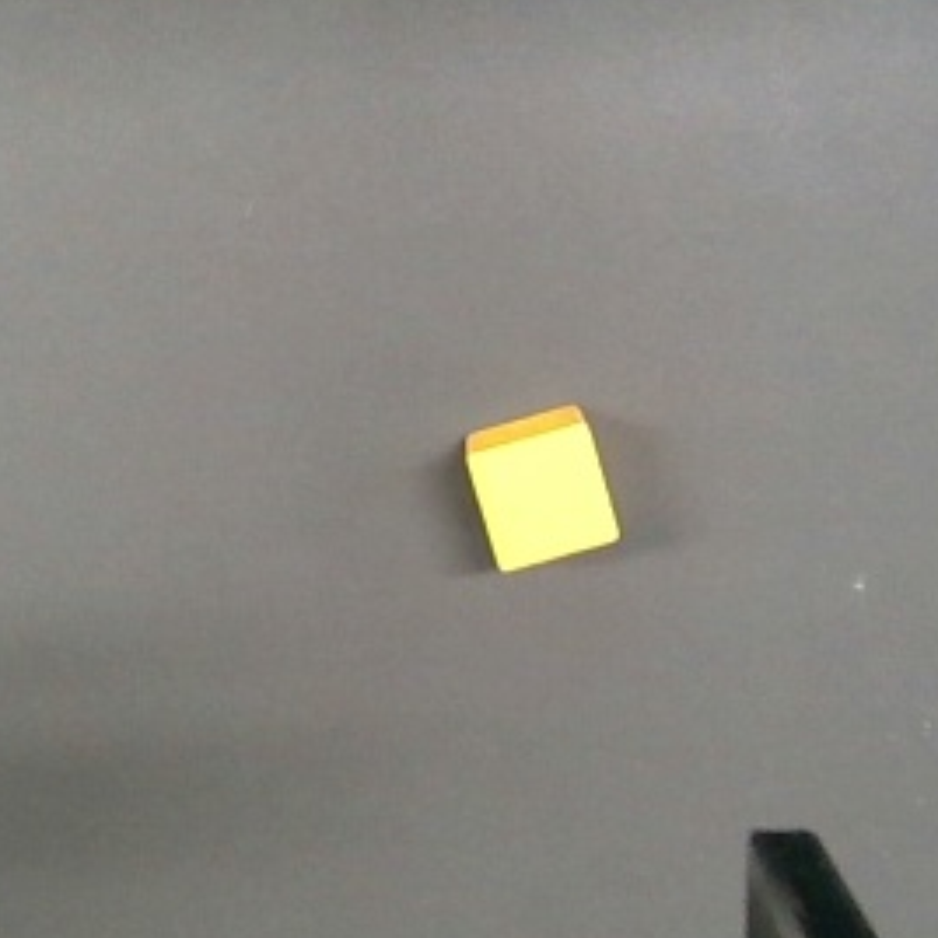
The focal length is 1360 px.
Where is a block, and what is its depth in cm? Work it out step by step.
Position in the image: (537, 495)
Opposite edges: (476, 507), (604, 471)
Span in the image = √((604 - 476)² + (507 - 471)²) = 133 px
Physical span ≈ 5.3 cm
Distance = focal length × physical span / span in the image = 1360 × 5.3 / 133 = 54.2 cm
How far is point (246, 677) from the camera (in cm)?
60.6
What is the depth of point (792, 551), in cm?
59.3
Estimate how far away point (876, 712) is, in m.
0.602
